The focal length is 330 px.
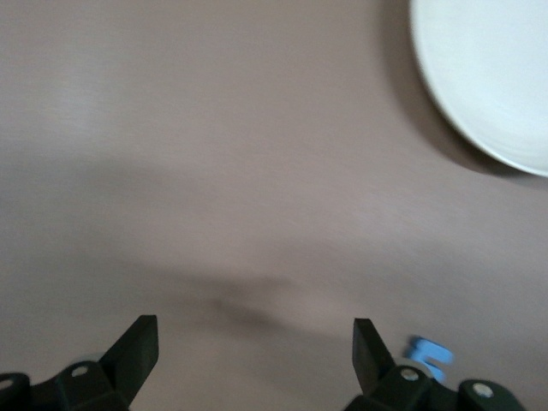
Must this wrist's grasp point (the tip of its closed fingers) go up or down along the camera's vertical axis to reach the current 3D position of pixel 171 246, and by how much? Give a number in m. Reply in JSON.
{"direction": "up", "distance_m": 0.039}

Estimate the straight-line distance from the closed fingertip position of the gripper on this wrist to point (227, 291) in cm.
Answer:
5.4

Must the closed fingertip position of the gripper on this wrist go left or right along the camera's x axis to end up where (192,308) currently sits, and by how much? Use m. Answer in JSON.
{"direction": "left", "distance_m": 0.044}

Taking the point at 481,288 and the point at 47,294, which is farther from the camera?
the point at 481,288

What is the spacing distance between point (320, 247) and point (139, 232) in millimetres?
116

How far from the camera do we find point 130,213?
20.7 centimetres

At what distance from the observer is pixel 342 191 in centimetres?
21.9

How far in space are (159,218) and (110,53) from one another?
0.11m

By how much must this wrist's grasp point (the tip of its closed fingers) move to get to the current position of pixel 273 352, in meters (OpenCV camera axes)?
(0.008, 0.032, 0.053)

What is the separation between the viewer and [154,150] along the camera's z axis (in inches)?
8.16

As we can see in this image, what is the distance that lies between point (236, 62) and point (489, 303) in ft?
0.78

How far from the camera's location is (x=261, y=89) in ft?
0.70

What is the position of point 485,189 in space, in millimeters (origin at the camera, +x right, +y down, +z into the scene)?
(144, -13, 227)

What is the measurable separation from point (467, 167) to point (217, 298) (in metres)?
0.19

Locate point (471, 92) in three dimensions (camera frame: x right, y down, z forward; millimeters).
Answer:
(132, -79, 224)

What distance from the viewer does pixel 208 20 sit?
20.8cm

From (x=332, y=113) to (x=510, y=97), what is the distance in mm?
126

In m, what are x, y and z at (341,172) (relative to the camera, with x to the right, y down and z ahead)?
(0.042, -0.024, 0.218)

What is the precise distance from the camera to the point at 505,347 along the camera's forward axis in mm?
231

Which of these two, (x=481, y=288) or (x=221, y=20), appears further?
(x=481, y=288)

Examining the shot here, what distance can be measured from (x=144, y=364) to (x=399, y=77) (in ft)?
0.72

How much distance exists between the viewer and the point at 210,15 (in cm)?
20.8

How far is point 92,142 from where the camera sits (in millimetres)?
204

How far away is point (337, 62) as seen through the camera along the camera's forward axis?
8.52 inches
